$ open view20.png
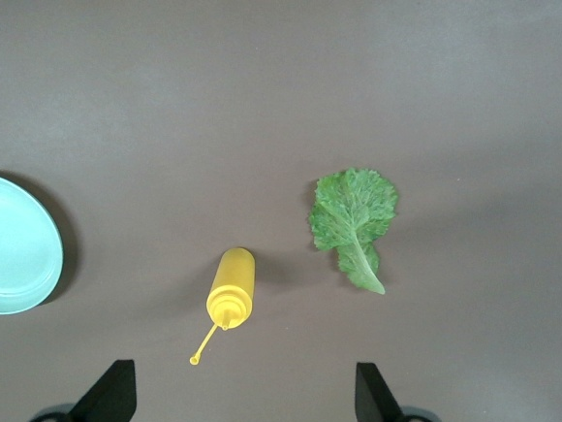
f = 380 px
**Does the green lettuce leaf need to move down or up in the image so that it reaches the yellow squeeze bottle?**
down

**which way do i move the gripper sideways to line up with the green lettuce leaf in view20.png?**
right

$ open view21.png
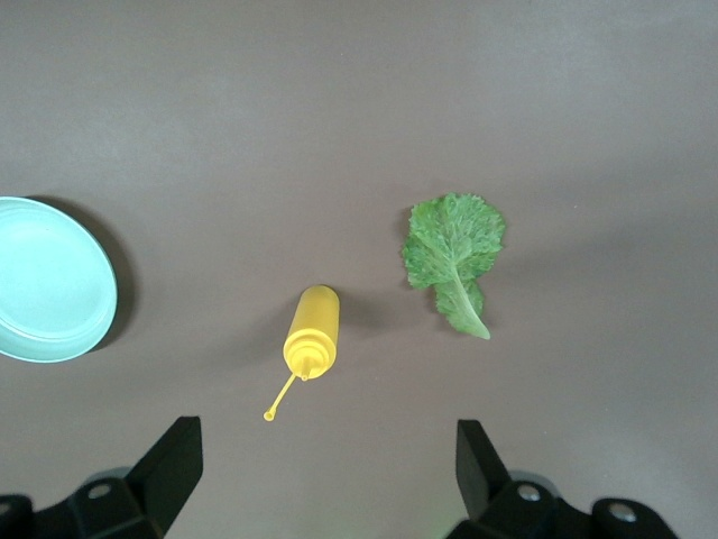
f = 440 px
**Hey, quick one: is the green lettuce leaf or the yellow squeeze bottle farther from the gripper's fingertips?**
green lettuce leaf

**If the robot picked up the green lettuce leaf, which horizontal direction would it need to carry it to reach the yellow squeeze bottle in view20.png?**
left

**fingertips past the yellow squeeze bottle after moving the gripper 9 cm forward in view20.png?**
no

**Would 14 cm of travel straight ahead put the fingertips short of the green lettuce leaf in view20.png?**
yes

